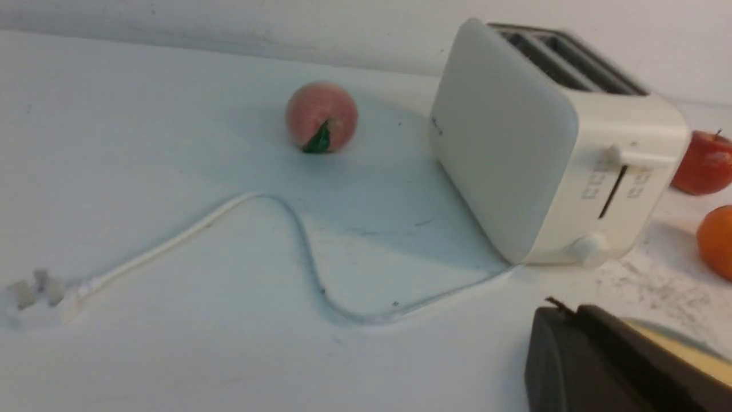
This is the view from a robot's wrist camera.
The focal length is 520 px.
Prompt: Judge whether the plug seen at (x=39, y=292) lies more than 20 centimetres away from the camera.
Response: yes

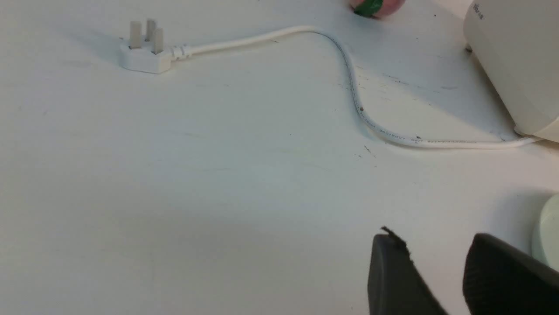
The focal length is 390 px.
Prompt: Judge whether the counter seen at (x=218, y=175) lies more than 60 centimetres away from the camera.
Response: no

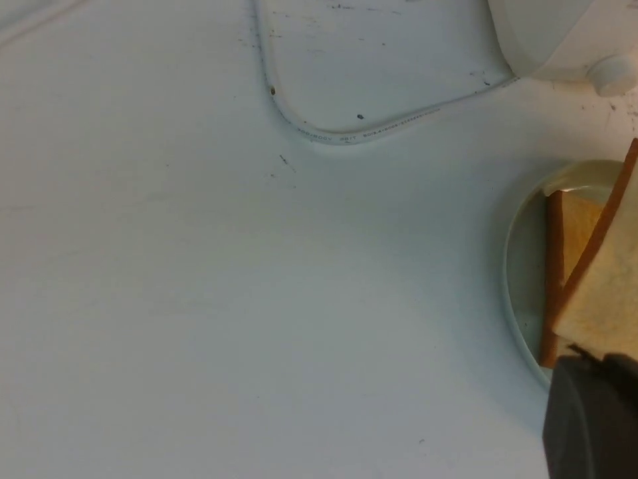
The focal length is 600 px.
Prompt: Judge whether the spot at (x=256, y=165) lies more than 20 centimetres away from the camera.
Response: yes

